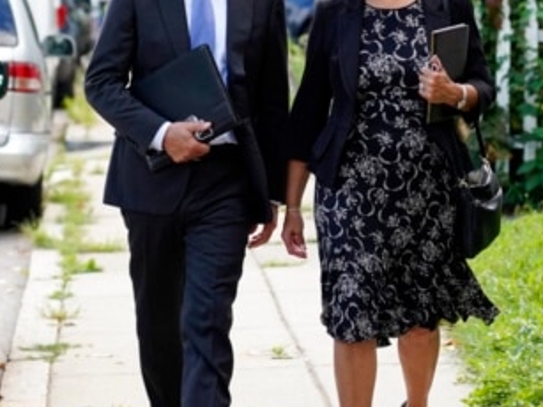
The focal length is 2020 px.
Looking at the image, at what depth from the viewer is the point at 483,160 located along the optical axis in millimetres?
6297

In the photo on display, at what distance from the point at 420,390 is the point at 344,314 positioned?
17.5 inches

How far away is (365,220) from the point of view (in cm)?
614

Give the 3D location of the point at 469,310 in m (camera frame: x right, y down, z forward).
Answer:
(0.61, 0.33, 6.27)

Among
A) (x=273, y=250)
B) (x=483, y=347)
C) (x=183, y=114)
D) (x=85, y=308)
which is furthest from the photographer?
(x=273, y=250)

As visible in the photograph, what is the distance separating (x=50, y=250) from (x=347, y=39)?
652cm

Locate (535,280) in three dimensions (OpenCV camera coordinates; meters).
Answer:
(1.19, 0.35, 9.17)

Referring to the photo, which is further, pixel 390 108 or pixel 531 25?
pixel 531 25

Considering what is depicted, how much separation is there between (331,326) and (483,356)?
205 cm

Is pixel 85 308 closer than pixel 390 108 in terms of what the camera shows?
No

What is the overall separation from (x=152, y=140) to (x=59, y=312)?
4.19 metres

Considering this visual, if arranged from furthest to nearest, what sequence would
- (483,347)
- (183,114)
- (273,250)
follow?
1. (273,250)
2. (483,347)
3. (183,114)

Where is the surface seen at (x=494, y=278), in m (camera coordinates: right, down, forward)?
(1.06, 0.36, 9.60)

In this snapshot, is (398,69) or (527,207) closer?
(398,69)

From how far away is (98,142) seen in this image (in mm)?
20096

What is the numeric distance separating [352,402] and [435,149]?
811 millimetres

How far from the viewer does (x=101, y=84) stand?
20.1 feet

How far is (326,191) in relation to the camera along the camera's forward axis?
244 inches

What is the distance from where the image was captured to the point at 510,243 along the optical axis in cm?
1052

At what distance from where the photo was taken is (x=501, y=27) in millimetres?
12654

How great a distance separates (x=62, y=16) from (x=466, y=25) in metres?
15.7

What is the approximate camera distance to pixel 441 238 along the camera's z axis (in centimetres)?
623

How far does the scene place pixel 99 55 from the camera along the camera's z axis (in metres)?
6.17
